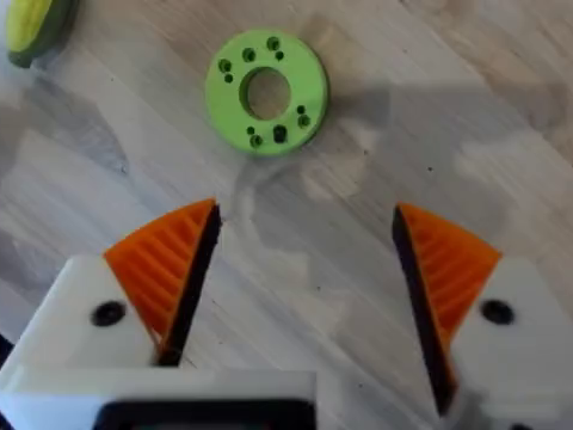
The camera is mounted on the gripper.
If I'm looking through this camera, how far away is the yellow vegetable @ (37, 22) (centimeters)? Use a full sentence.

The estimated depth of the yellow vegetable @ (37, 22) from the camera is 31.2 cm.

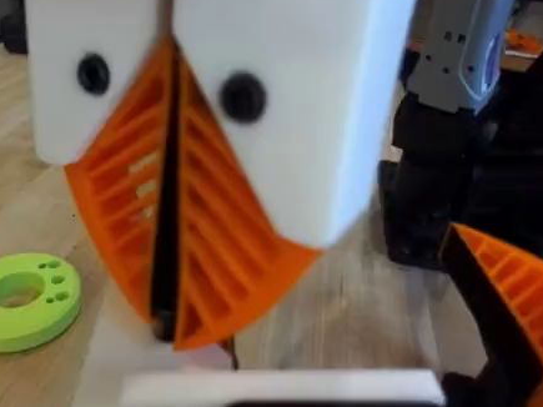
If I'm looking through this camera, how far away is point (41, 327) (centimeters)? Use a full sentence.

The estimated depth of point (41, 327) from the camera is 30.0 cm.

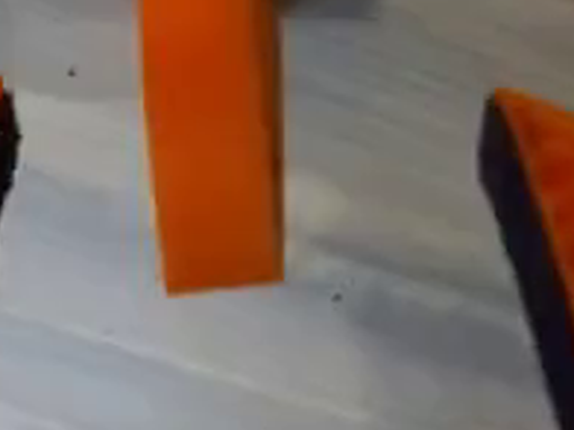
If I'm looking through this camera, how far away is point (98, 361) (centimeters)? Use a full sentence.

The estimated depth of point (98, 361) from the camera is 30.9 cm.

